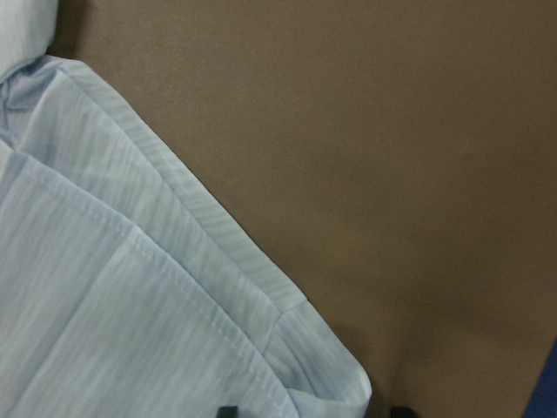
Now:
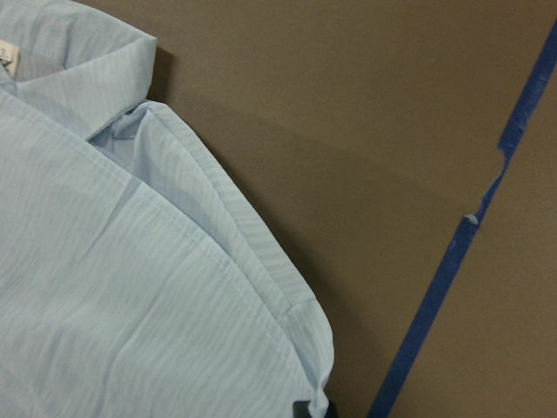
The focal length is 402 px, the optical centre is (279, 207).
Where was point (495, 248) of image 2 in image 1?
out of view
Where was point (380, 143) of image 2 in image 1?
[470, 99]
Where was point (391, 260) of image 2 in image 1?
[495, 275]
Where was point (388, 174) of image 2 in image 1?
[484, 145]
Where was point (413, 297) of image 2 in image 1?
[533, 332]
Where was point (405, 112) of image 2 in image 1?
[504, 55]
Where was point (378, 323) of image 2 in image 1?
[478, 373]
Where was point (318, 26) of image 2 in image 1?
out of view
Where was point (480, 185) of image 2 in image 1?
out of view
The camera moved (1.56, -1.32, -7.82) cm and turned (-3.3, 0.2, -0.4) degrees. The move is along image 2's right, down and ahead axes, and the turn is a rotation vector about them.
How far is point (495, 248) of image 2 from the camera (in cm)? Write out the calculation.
In image 1: out of view, so can't triangulate
Depth ~ 21.8 cm
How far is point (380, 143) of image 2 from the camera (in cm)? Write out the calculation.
In image 1: (470, 99)
Lens distortion: small
With the camera's turn undone = (470, 99) rotated by (3.3, -0.2, 0.4) degrees = (472, 75)
Disparity in x = 472 - 380 = 92 px
Pixels from centre = 472 - 279 = 193 px
Depth = (focal length * move right - pixels from centre * move ahead) / disparity = (402 * 1.56 - 193 * (-7.82)) / 92 = (627.12 - (-1509.26)) / 92 = 2136.38 / 92 = 23.2 cm
